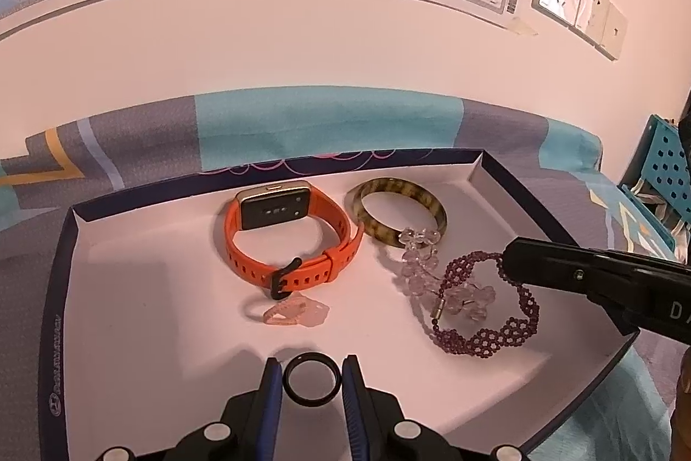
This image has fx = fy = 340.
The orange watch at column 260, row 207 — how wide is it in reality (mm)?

approx. 67 millimetres

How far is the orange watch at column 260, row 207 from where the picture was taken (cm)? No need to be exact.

approx. 18 centimetres

